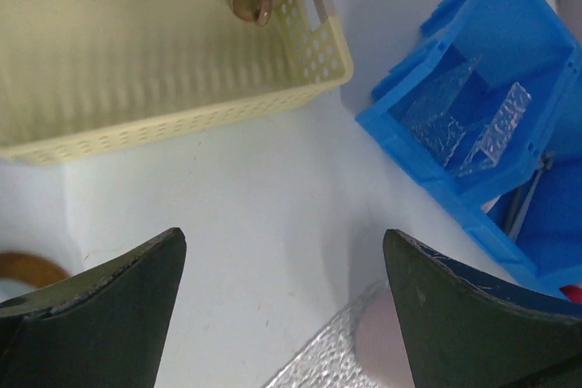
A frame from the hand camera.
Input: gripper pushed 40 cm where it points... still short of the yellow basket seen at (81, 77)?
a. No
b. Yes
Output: a
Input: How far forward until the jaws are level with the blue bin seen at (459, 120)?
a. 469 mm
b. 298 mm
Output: b
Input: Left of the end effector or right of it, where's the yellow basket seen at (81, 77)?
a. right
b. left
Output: b
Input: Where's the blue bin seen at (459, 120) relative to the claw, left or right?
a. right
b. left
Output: a
